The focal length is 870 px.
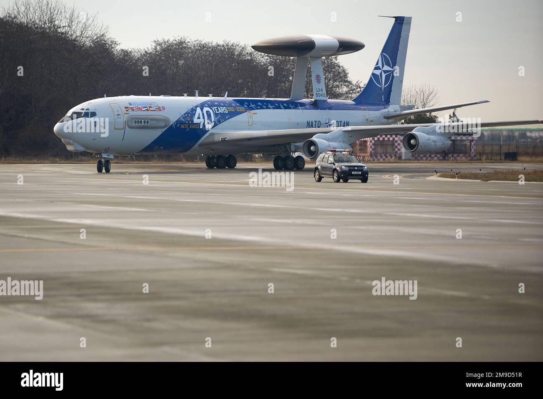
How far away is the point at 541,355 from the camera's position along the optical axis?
7.71m

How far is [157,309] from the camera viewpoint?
378 inches

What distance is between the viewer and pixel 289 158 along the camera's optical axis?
5862cm

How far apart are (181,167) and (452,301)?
179ft

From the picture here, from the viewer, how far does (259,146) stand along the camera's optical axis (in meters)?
58.0

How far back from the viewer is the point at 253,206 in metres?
25.8

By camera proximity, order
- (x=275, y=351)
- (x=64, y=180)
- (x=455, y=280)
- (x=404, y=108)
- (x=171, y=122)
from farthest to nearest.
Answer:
(x=404, y=108) > (x=171, y=122) > (x=64, y=180) > (x=455, y=280) > (x=275, y=351)

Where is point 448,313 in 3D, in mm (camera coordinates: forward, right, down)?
(9438, 1934, 1241)

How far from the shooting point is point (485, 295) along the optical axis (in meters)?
10.5

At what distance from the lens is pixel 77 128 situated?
50500mm

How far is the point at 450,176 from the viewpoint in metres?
47.1

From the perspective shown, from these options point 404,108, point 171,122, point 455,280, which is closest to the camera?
point 455,280

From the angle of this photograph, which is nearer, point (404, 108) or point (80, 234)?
point (80, 234)

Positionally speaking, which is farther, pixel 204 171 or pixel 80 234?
pixel 204 171

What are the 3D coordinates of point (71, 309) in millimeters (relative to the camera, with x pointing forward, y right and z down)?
(9562, -2213, 1211)

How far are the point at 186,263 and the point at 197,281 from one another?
1805 millimetres

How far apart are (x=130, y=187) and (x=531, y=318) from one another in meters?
28.1

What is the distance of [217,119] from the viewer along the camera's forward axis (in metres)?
56.5

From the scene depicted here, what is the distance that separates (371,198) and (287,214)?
7.83 metres

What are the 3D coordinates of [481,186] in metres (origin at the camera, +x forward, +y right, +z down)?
(38.84, 9.42, -0.59)

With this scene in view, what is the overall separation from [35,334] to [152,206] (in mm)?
17203

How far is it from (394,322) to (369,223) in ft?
37.1

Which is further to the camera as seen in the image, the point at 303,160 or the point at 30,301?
the point at 303,160
